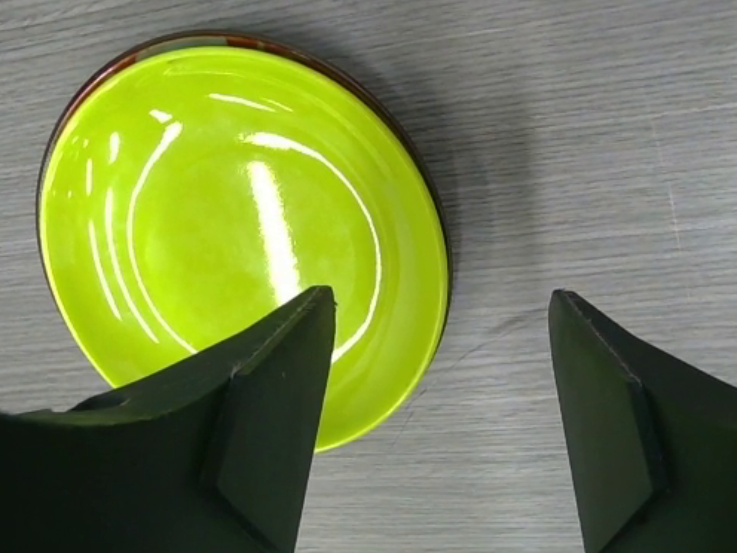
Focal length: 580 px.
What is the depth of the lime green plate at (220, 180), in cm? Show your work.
True size ≈ 14.8 cm
Opposite edges: (44, 168), (448, 295)
Size in the image = √((448 − 44)² + (295 − 168)²) = 423 px
Depth = focal length × true size / size in the image = 580 × 14.8 / 423 = 20.3 cm
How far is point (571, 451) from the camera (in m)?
0.128
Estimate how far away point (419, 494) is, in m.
0.248
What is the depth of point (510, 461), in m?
0.237
